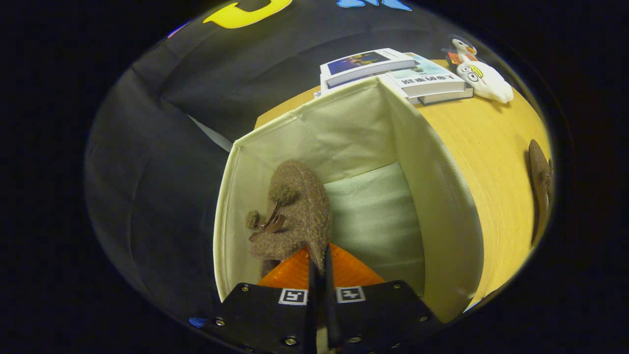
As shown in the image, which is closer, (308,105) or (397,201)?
(308,105)

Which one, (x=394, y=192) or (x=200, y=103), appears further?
(x=200, y=103)

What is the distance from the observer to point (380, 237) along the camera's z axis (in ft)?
0.698

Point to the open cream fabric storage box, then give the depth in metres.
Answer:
(442, 196), 0.090 metres

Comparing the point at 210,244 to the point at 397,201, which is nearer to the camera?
the point at 397,201

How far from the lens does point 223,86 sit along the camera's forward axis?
47.9 cm

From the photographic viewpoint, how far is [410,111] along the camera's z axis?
0.092m

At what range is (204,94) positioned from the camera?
19.11 inches

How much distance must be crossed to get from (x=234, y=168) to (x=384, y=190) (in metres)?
0.215

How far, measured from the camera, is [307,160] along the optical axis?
23.2 centimetres

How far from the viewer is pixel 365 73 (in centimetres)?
26.9

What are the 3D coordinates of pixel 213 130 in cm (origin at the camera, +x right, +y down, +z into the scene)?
(-56.2, -32.2, 68.2)

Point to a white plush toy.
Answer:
(481, 78)

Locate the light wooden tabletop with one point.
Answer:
(491, 142)

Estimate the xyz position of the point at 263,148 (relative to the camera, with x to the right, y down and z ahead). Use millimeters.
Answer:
(-74, -54, 203)

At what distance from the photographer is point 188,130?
1.793 ft

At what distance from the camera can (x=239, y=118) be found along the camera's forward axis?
0.656 m

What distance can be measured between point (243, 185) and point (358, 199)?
17.3cm

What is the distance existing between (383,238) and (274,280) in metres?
0.180

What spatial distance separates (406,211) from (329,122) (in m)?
0.173
